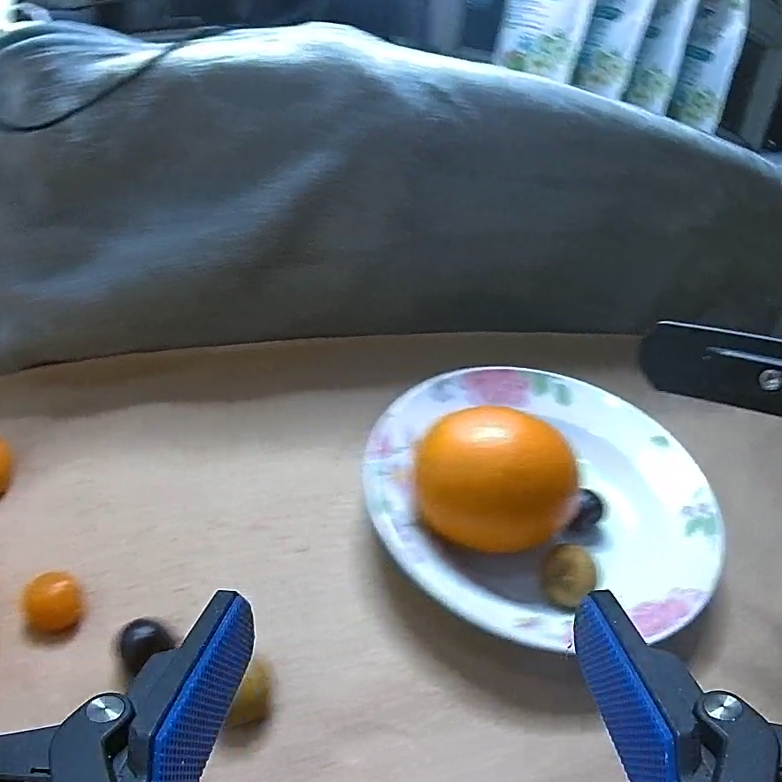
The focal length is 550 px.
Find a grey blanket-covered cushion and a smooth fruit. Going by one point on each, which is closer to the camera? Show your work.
Grey blanket-covered cushion: at (289, 180), depth ≈ 24.5 cm
Smooth fruit: at (495, 471), depth ≈ 21.0 cm
Compare the depths: 21.0 < 24.5
Closer: smooth fruit
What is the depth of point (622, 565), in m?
0.249
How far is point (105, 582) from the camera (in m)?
0.206
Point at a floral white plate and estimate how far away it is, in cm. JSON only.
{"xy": [657, 544], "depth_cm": 25.3}
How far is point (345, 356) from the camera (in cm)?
32.2
